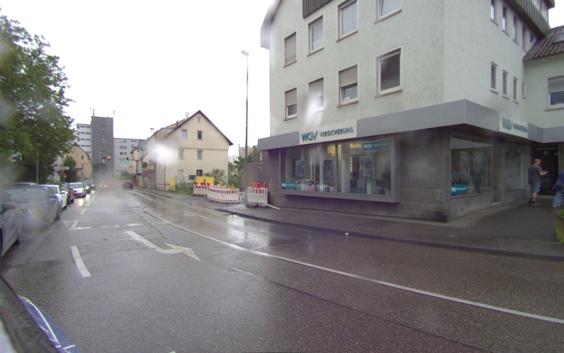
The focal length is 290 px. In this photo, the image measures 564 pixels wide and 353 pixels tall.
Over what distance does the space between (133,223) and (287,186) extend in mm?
7211

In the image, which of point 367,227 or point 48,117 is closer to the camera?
point 367,227

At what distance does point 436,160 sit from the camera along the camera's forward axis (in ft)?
30.8

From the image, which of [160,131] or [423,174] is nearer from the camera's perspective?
[423,174]

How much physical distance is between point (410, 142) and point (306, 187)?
19.0ft

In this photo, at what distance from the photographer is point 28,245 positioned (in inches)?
286

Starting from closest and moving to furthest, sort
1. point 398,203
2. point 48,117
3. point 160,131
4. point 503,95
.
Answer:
point 398,203 → point 503,95 → point 48,117 → point 160,131

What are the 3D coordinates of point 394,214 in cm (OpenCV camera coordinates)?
(421, 134, 1054)

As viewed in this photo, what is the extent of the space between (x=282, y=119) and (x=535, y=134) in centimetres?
1208

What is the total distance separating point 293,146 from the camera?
1448cm

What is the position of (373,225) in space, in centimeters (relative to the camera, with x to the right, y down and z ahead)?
(368, 187, 1123)

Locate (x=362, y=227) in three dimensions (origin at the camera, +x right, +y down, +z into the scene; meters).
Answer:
(2.73, 1.60, 9.38)

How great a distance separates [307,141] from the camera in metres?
13.3

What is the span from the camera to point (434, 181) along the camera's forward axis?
9.40 metres

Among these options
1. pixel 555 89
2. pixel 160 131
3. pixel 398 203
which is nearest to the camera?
pixel 398 203

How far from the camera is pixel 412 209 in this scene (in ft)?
33.0

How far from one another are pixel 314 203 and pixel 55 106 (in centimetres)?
2899

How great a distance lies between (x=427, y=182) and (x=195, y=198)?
23.3 metres

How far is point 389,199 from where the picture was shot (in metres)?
10.3

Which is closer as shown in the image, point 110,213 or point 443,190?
point 443,190

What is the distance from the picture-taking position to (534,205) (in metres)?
11.7

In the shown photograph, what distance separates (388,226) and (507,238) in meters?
3.92

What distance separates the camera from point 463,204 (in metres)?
9.95
